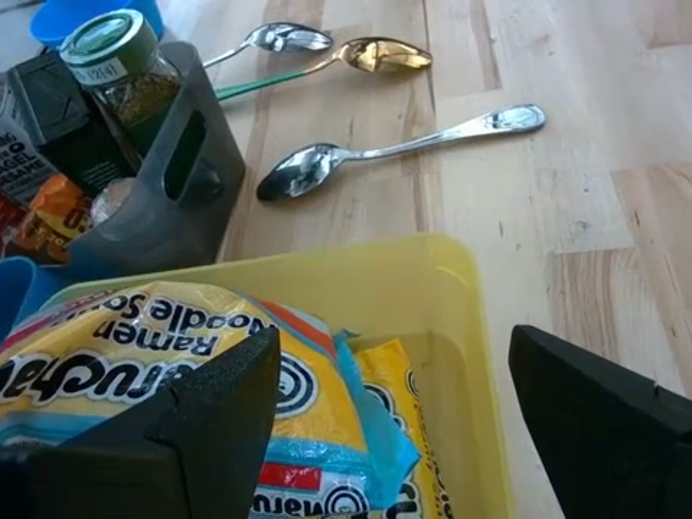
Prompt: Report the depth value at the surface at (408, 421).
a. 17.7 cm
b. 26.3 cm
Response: a. 17.7 cm

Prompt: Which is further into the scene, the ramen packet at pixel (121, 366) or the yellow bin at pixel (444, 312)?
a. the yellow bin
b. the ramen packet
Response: a. the yellow bin

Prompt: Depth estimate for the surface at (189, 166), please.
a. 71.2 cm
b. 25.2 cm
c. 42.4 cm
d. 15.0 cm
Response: b. 25.2 cm

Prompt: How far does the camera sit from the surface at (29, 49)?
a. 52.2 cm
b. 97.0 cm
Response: a. 52.2 cm

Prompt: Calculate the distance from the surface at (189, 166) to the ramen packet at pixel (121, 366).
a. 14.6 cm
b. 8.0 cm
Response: a. 14.6 cm

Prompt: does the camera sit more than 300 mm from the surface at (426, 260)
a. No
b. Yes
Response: a. No

